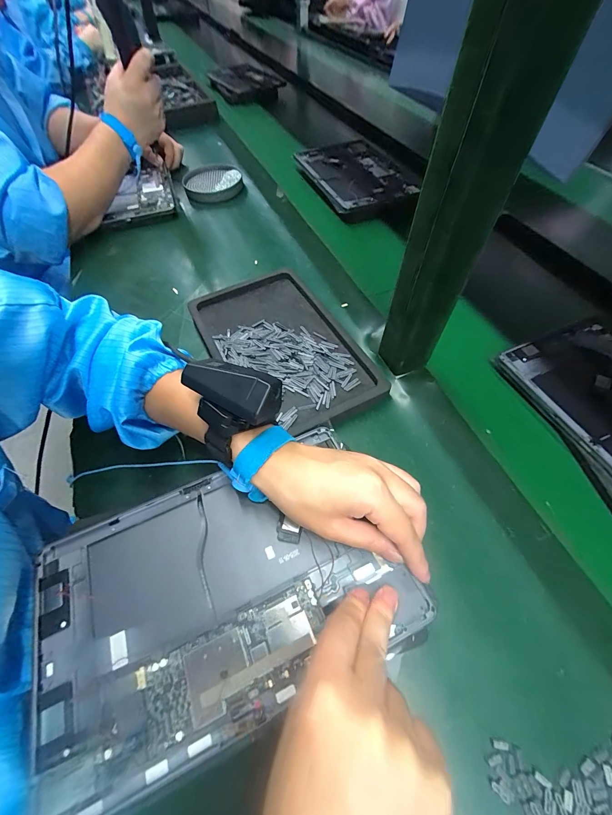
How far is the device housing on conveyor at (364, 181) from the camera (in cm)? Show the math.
Edges: (294, 154), (419, 191)
Physical size ≈ 25.4 cm
Size in the image = √((419 - 294)² + (191 - 154)²) = 130 px
Focal length ≈ 320 px
Depth = focal length · physical size / size in the image = 320 · 25.4 / 130 = 62.5 cm
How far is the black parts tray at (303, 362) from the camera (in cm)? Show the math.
Edges: (226, 288), (344, 417)
Physical size ≈ 20.9 cm
Size in the image = √((344 - 226)² + (417 - 288)²) = 175 px
Depth = focal length · physical size / size in the image = 320 · 20.9 / 175 = 38.2 cm
